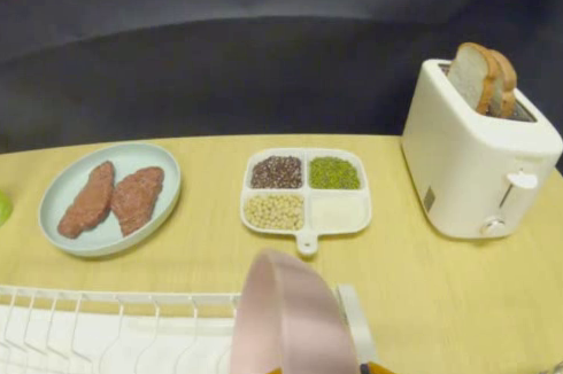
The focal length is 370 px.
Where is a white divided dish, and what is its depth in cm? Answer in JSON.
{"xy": [333, 207], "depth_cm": 47.3}
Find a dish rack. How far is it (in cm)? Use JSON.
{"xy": [77, 373], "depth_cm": 28.0}
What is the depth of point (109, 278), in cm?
37.3
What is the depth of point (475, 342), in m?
0.354
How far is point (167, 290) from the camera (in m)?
0.372
